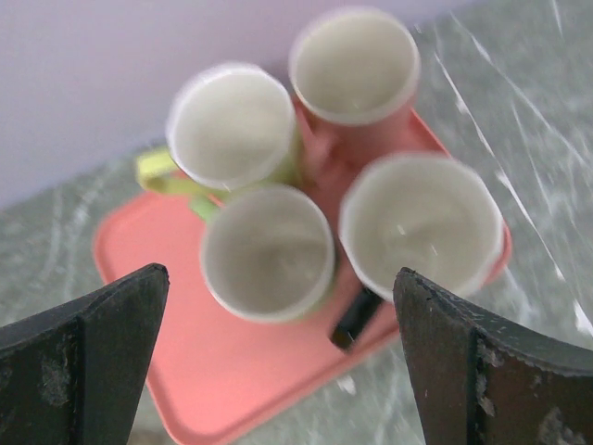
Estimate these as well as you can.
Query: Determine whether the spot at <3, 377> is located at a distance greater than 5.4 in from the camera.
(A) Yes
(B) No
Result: B
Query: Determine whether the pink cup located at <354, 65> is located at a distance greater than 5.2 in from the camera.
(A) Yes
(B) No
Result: A
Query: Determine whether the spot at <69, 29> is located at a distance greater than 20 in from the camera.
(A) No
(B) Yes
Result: A
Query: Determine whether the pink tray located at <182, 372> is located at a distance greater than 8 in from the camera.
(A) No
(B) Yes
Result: B
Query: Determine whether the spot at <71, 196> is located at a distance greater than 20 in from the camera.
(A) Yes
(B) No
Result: B
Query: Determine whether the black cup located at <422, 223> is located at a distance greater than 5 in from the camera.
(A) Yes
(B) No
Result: A
